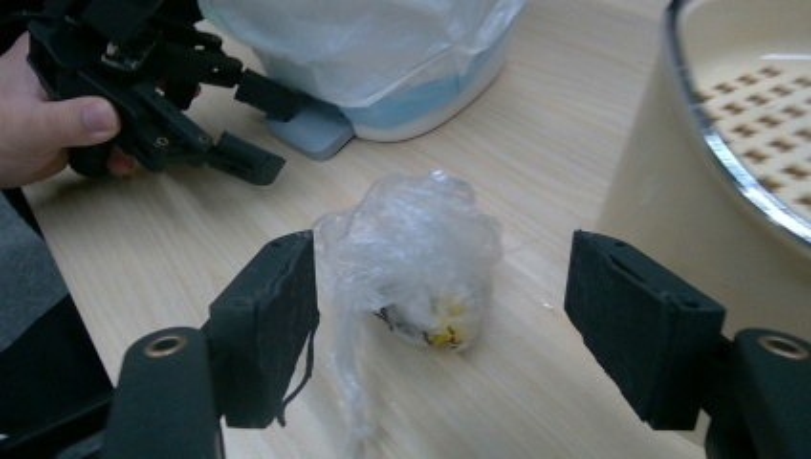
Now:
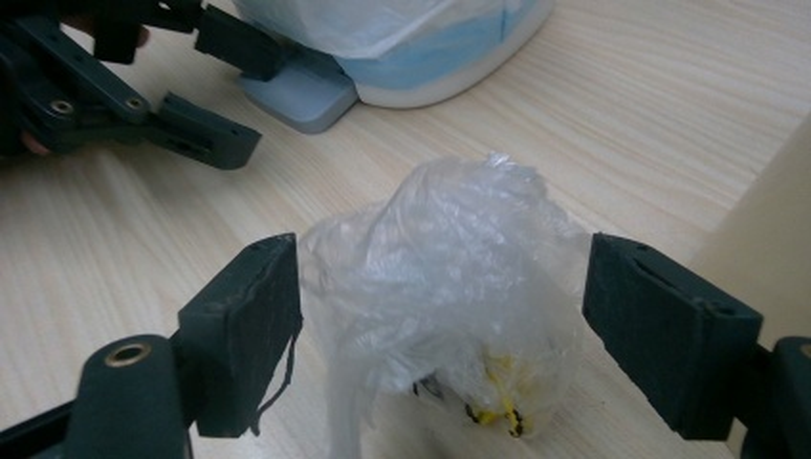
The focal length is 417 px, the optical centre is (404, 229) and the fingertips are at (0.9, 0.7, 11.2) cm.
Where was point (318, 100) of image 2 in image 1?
[325, 136]
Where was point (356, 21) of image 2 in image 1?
[353, 83]
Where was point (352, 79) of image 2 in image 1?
[350, 121]
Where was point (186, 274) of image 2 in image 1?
[231, 261]
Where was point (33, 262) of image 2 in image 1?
[116, 254]
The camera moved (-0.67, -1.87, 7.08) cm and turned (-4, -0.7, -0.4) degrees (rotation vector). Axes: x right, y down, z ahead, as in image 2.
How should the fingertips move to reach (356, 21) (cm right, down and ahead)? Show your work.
Match in image 1: (353, 83)
Lens distortion: small
Corrected for the turn = (353, 83) rotated by (4, 0.7, 0.4) degrees = (358, 49)
Parallax in y = 49 − 21 = 28 px
Pixels from centre = 49 − 229 = -180 px
Depth = (focal length × move down − pixels from centre × move ahead) ÷ parallax = (417 × (-1.87) − (-180) × 7.08) ÷ 28 = (-779.79 − (-1274.4)) ÷ 28 = 494.61 ÷ 28 = 17.7 cm
Right of the camera = (x − centre x) × depth ÷ focal length = (356 − 404) × 17.7 ÷ 417 = -2.0 cm
Down from the camera = (y − centre y) × depth ÷ focal length = (21 − 229) × 17.7 ÷ 417 = -8.8 cm
Offset = (right, down, depth) − fingertips = (-2.0, -8.8, 17.7) − (0.9, 0.7, 11.2) = (-2.9, -9.5, 6.5) cm
Between the fingers? no
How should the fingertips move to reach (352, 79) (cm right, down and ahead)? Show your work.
Match in image 1: (350, 121)
Lens distortion: small
Corrected for the turn = (350, 121) rotated by (4, 0.7, 0.4) degrees = (355, 89)
Parallax in y = 89 − 79 = 10 px
Pixels from centre = 89 − 229 = -140 px
Depth = (focal length × move down − pixels from centre × move ahead) ÷ parallax = (417 × (-1.87) − (-140) × 7.08) ÷ 10 = (-779.79 − (-991.2)) ÷ 10 = 211.41 ÷ 10 = 21.1 cm
Right of the camera = (x − centre x) × depth ÷ focal length = (352 − 404) × 21.1 ÷ 417 = -2.6 cm
Down from the camera = (y − centre y) × depth ÷ focal length = (79 − 229) × 21.1 ÷ 417 = -7.6 cm
Offset = (right, down, depth) − fingertips = (-2.6, -7.6, 21.1) − (0.9, 0.7, 11.2) = (-3.5, -8.3, 9.9) cm
Between the fingers? no
